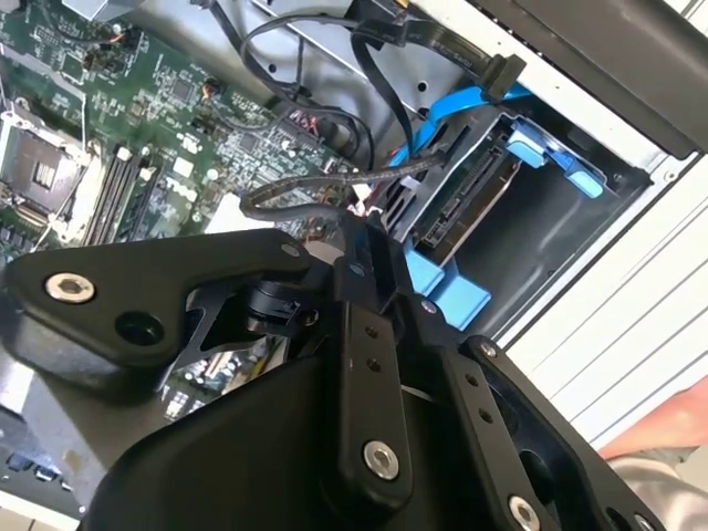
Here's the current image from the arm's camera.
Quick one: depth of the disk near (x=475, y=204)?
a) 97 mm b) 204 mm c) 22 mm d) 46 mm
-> b
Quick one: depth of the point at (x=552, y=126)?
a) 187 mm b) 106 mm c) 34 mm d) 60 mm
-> a
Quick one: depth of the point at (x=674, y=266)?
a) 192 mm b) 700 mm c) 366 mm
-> c
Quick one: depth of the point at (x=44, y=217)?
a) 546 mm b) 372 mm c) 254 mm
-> b
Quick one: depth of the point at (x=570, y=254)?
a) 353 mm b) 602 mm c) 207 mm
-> c
